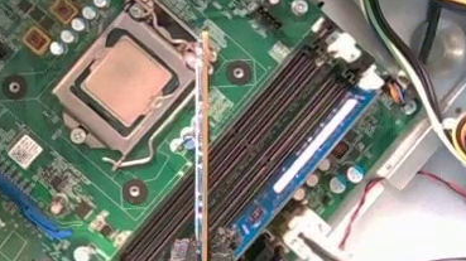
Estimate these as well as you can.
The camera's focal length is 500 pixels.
To reach the CPU socket from the image centre, should the gripper move towards or away from the image's right edge? away from
Gust hitting the CPU socket on its centre-facing side: would it move right or left in the photo? left
